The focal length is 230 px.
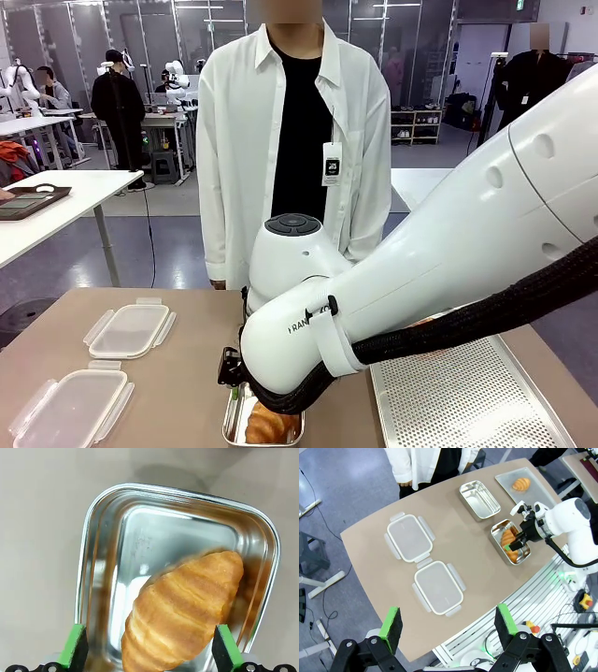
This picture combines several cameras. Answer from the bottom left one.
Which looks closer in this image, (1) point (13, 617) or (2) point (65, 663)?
(2) point (65, 663)

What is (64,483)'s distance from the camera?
19.5 cm

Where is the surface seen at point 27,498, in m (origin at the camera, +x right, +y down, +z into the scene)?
(-0.125, -0.062, 0.204)

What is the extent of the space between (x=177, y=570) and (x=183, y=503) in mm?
52

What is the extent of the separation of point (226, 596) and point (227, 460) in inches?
4.35

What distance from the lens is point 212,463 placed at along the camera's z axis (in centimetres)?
17.1

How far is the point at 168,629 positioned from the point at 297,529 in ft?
0.465

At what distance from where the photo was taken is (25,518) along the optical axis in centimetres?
21.0

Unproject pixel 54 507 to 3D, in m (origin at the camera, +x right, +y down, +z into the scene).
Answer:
(-0.091, -0.049, 0.202)

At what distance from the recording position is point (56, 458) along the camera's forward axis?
19.0 centimetres

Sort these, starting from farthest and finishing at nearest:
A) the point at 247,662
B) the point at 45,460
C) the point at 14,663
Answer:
the point at 14,663, the point at 45,460, the point at 247,662

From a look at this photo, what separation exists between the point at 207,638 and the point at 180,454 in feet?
0.496

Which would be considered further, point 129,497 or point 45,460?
point 45,460

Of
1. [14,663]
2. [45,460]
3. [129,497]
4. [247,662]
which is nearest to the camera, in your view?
[247,662]

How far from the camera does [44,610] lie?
0.235 meters

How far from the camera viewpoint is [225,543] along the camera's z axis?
0.594ft

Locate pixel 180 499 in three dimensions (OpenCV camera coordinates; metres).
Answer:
(0.020, -0.039, 0.145)

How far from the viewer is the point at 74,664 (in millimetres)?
103

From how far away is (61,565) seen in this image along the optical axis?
216 mm

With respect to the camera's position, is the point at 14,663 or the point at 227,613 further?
the point at 14,663

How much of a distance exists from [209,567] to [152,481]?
0.280ft

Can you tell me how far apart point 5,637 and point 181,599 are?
257 mm

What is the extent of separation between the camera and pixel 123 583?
0.659 feet
